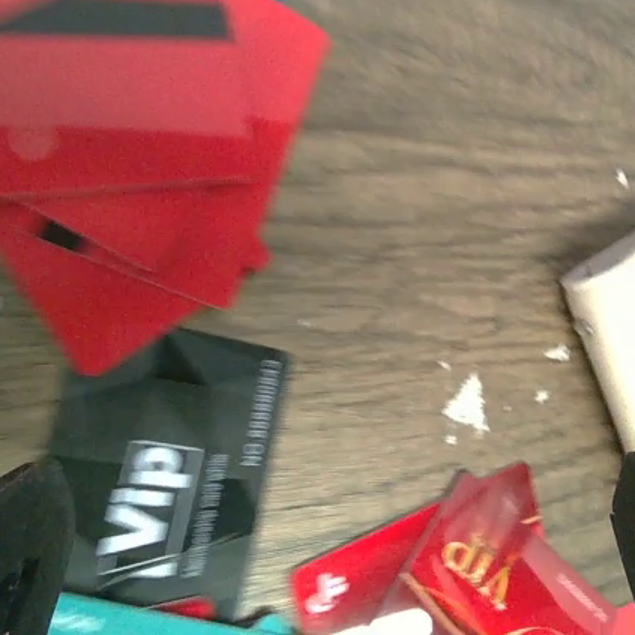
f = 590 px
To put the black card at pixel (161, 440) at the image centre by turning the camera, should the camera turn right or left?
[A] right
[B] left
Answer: [B]
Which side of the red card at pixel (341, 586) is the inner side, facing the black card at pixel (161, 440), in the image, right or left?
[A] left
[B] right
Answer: [A]
